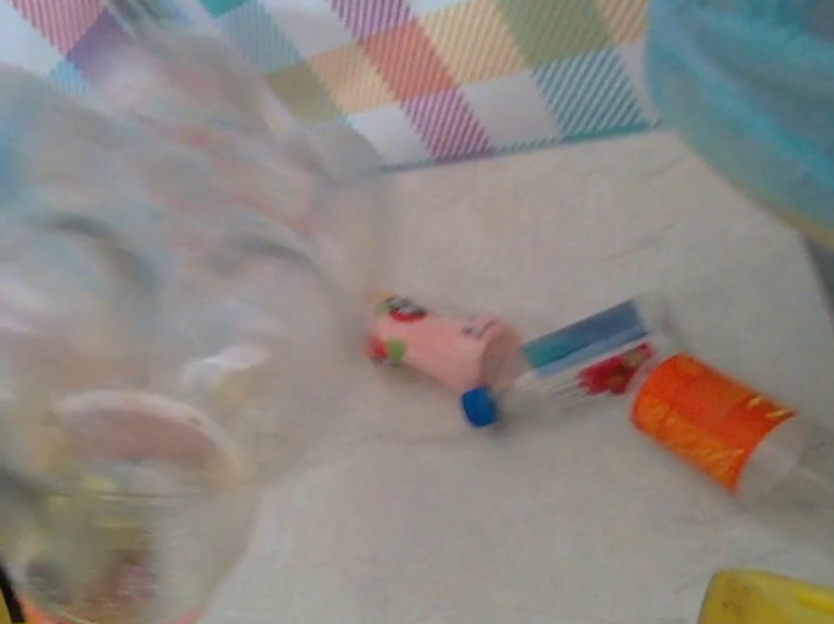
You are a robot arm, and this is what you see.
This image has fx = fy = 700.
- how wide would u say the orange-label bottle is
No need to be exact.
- ~3 inches.
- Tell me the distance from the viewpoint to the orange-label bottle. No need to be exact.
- ~16 inches.
